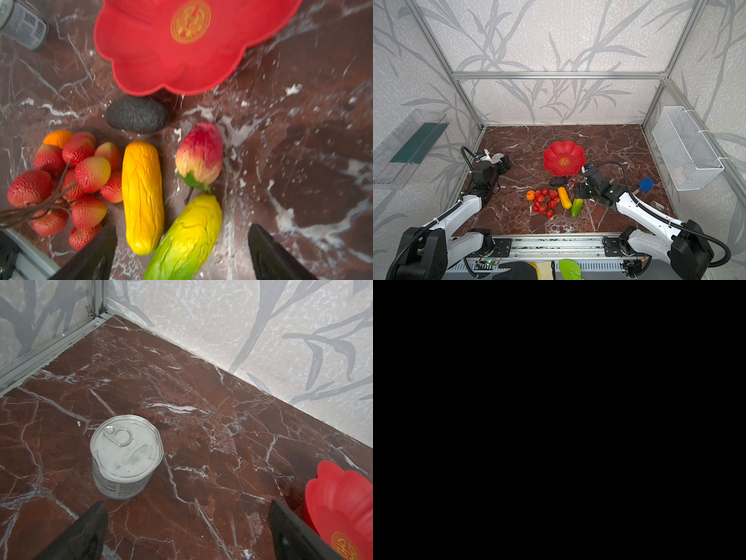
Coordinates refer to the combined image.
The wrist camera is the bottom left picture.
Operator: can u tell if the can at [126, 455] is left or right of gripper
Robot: left
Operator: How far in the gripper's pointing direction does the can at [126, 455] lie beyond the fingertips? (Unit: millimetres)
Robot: Close to 86 millimetres.
